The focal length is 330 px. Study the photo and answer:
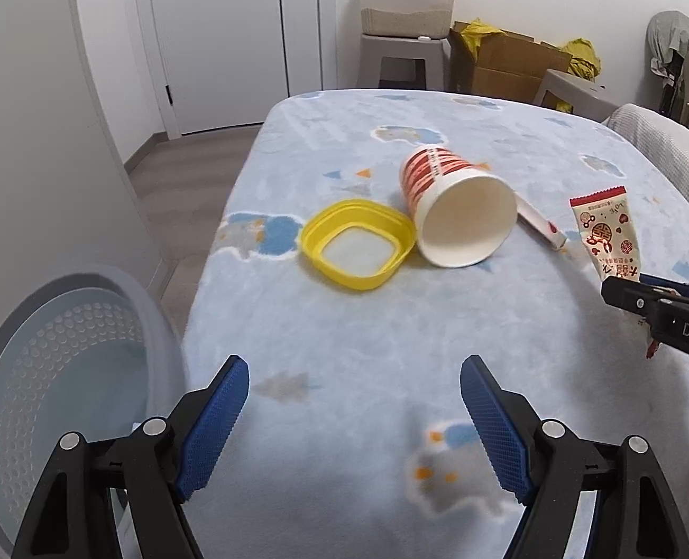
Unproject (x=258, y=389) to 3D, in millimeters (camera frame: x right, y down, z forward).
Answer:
(-47, 60, 166)

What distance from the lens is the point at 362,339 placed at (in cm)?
18.5

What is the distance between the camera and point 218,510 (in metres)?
0.122

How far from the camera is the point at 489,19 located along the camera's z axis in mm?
959

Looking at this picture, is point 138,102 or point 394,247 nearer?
point 394,247

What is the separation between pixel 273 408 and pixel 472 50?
1.201 metres

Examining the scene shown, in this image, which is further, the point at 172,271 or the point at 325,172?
the point at 172,271

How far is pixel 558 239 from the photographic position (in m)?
0.223

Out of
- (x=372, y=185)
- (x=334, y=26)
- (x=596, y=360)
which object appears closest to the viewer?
(x=596, y=360)

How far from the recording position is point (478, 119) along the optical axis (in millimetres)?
403

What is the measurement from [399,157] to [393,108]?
0.157 m

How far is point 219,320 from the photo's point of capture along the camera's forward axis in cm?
19.6

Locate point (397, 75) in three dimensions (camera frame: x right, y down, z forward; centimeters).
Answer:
(21.1, -83.8, 113.6)

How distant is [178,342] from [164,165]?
1448 mm

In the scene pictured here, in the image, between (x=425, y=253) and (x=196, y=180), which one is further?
(x=196, y=180)

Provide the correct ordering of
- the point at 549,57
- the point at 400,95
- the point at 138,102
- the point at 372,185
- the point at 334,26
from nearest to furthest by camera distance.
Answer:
1. the point at 372,185
2. the point at 400,95
3. the point at 549,57
4. the point at 334,26
5. the point at 138,102

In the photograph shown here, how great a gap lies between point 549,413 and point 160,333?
0.231 meters

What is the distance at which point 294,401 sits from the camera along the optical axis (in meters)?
0.162

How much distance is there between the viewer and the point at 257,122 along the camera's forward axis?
1.448m

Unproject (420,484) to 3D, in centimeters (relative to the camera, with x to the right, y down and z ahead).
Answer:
(3.6, 9.8, 13.1)

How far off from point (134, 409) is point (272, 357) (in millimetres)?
310

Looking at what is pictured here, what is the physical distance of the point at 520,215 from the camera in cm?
25.7

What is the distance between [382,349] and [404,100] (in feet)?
1.371
